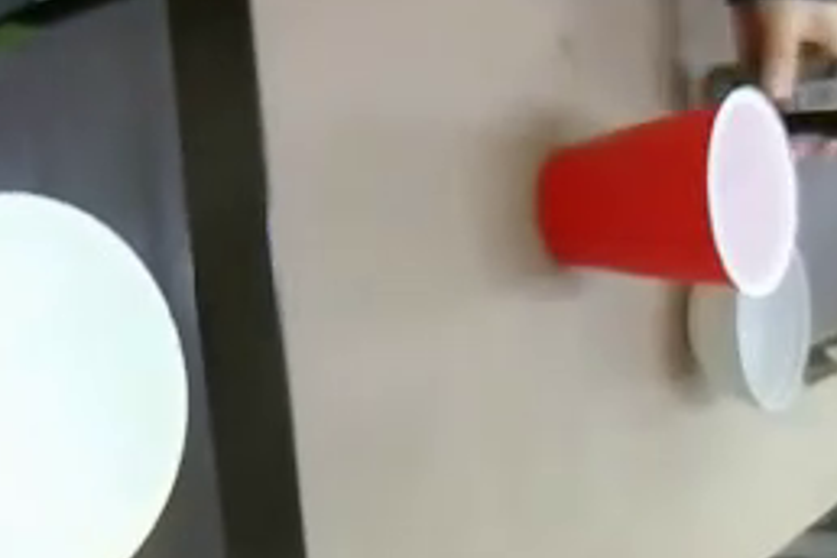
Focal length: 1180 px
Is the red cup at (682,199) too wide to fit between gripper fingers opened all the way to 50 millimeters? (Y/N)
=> Y
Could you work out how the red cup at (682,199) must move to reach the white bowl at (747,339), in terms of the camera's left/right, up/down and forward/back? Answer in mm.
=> 101 millimeters right, then 55 millimeters down, then 200 millimeters forward
